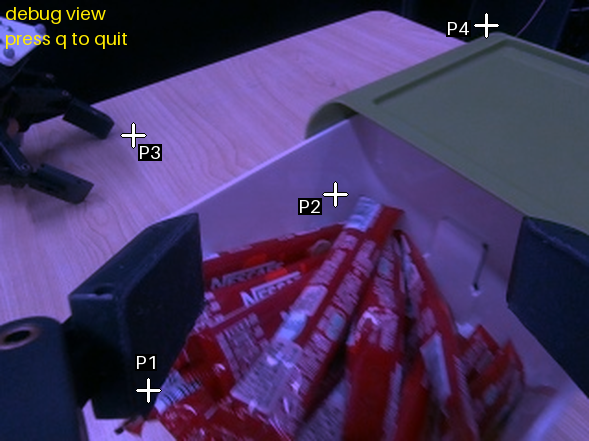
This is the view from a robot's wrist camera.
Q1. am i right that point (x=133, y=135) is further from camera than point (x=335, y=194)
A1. Yes.

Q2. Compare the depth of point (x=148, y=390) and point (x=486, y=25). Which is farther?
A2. Point (x=486, y=25).

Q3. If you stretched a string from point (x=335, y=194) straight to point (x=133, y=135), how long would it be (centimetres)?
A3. ~27.3 cm.

